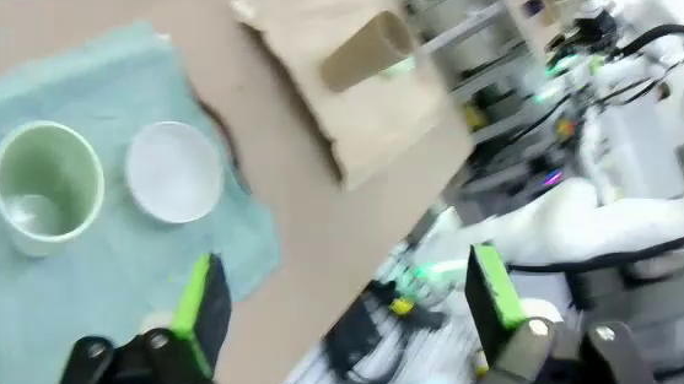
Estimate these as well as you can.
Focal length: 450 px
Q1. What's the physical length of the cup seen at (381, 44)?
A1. Approximately 17 centimetres.

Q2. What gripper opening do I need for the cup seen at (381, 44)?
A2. Approximately 7 centimetres.

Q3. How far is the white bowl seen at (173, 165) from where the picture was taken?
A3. Approximately 49 centimetres.

